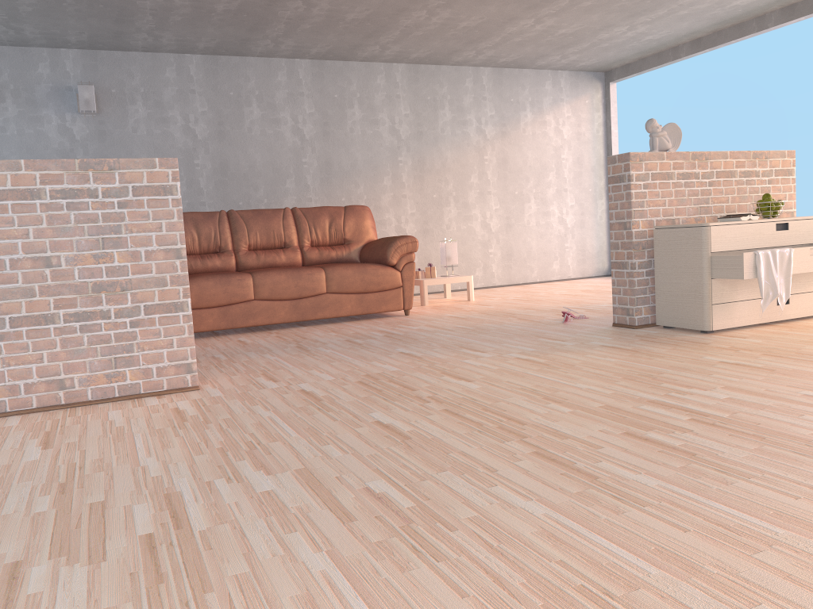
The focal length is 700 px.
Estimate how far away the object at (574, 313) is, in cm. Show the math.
Edges: (562, 316), (587, 317)
True size ≈ 17.5 cm
Size in pixels = √((587 - 562)² + (317 - 316)²) = 25 px
Distance = focal length × true size / size in pixels = 700 × 17.5 / 25 = 490.0 cm
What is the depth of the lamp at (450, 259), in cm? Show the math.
Edges: (450, 240), (452, 274)
True size ≈ 33.4 cm
Size in pixels = √((452 - 450)² + (274 - 240)²) = 34 px
Distance = focal length × true size / size in pixels = 700 × 33.4 / 34 = 687.6 cm
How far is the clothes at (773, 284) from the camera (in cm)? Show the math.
Edges: (777, 248), (782, 311)
True size ≈ 33.8 cm
Size in pixels = √((782 - 777)² + (311 - 248)²) = 63 px
Distance = focal length × true size / size in pixels = 700 × 33.8 / 63 = 375.6 cm
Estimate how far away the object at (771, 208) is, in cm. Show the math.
Edges: (755, 209), (783, 209)
True size ≈ 17.2 cm
Size in pixels = 783 - 755 = 28 px
Distance = focal length × true size / size in pixels = 700 × 17.2 / 28 = 430.0 cm
